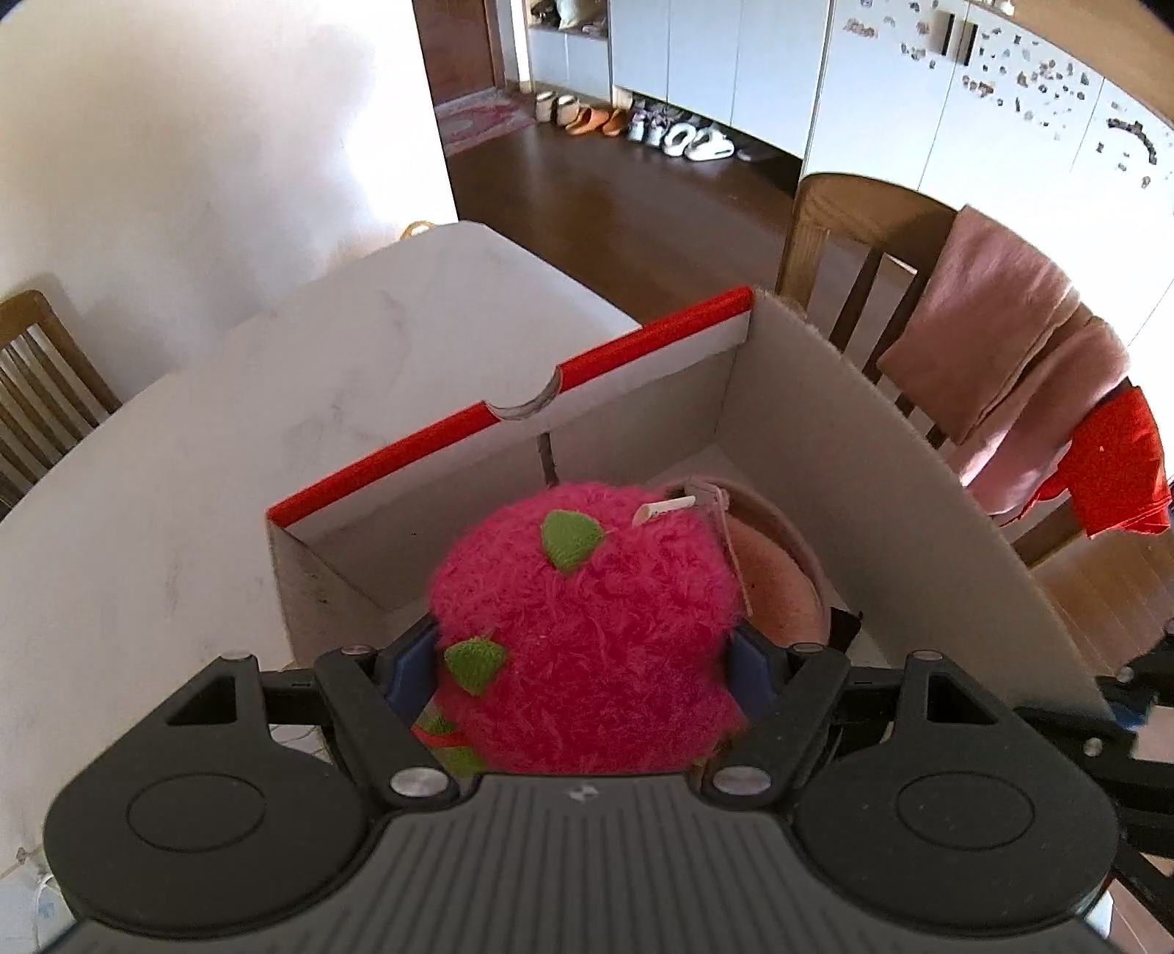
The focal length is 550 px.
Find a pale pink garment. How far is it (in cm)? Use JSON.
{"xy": [992, 303], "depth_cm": 38.1}
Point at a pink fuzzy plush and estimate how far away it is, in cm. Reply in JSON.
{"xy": [609, 680], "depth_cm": 11.6}
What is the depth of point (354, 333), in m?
0.364
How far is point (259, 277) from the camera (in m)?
0.945
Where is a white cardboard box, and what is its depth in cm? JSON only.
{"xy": [731, 385], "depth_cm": 25.5}
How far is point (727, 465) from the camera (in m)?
0.291
